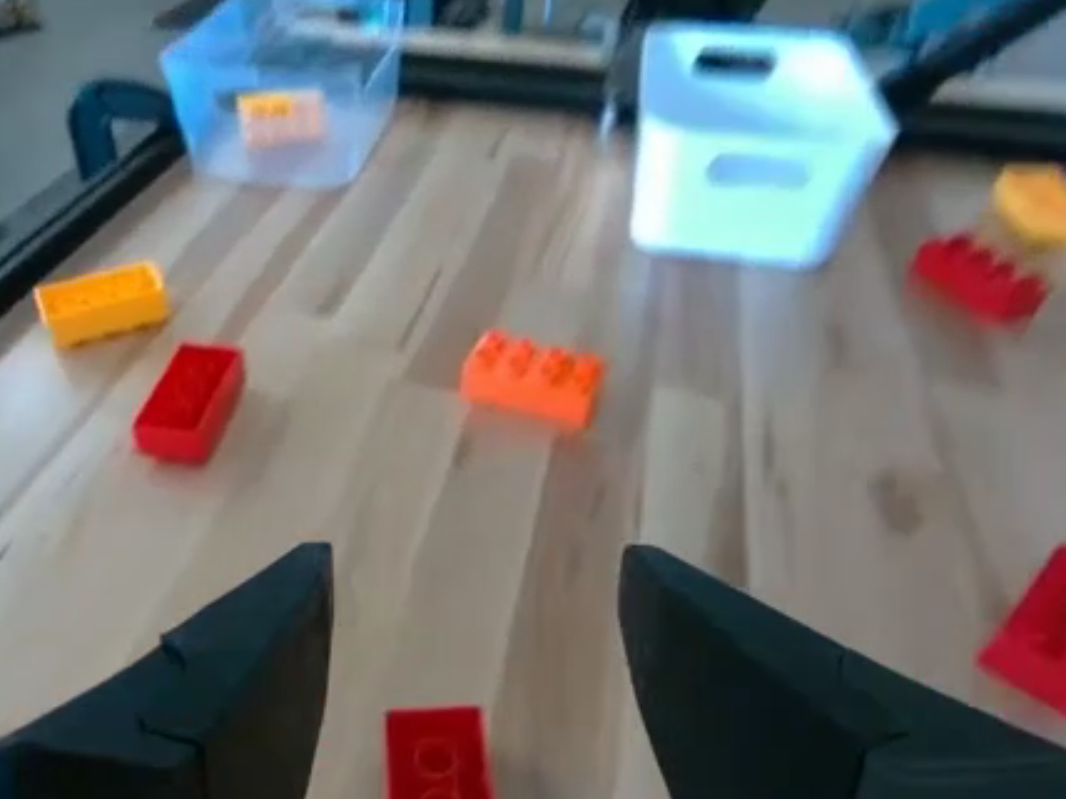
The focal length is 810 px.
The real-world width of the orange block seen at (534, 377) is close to 3.6 centimeters.
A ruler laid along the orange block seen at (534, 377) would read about 6.6 centimeters.
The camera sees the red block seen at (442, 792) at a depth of 24.6 centimeters.
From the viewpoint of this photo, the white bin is 44.9 centimeters away.
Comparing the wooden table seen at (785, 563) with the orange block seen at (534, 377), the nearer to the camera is the wooden table.
